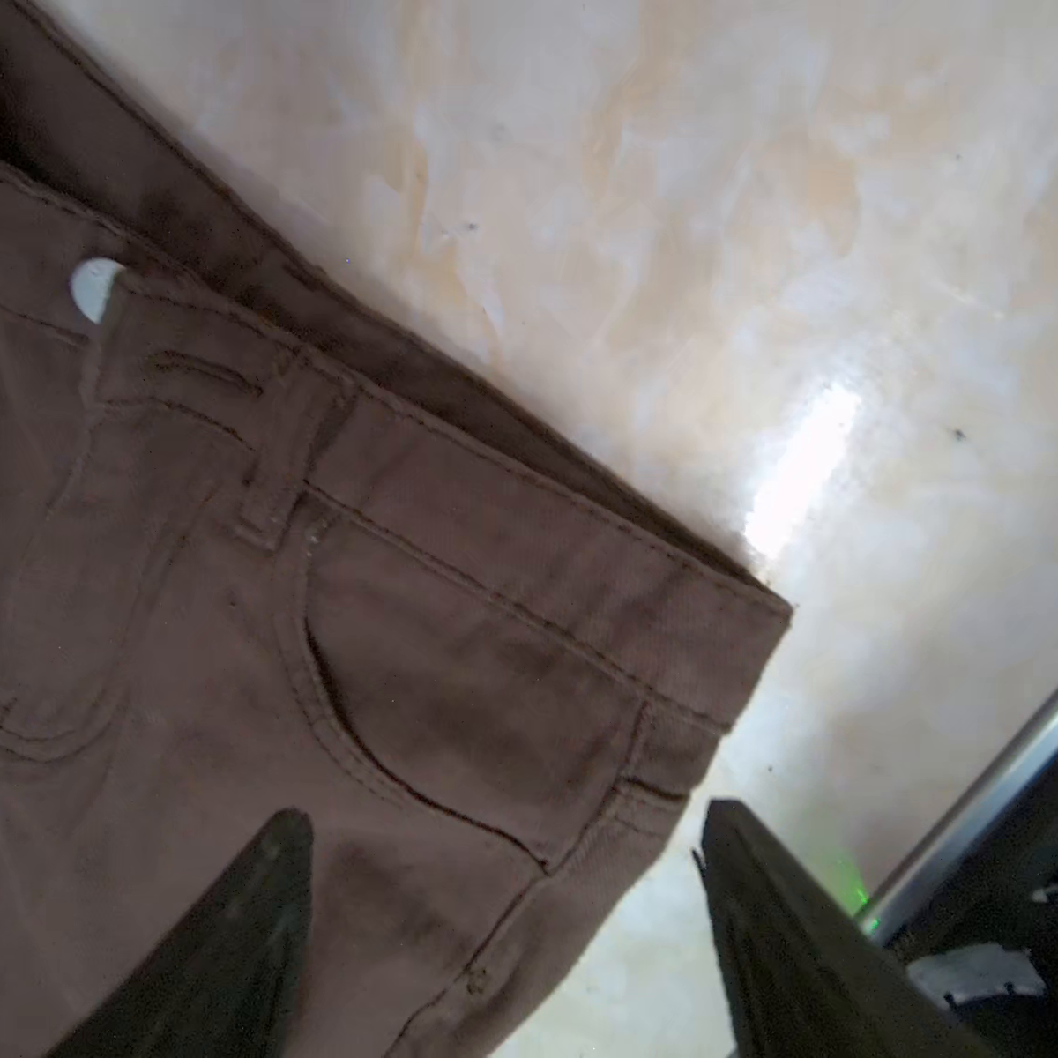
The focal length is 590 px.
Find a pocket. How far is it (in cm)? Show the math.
Pixel: (458, 707)
Endpoints: (278, 606), (608, 794)
Span in the image = √((608 - 278)² + (794 - 606)²) = 380 px
Physical span ≈ 10.9 cm
Distance = focal length · physical span / span in the image = 590 · 10.9 / 380 = 16.9 cm
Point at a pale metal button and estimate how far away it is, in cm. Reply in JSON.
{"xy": [94, 273], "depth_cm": 15.9}
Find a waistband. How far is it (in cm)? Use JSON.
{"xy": [676, 629], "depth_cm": 16.2}
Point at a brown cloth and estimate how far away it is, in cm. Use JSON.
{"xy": [82, 592], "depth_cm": 18.5}
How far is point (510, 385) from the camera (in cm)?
16.6
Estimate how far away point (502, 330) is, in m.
0.162
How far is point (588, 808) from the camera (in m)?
0.174
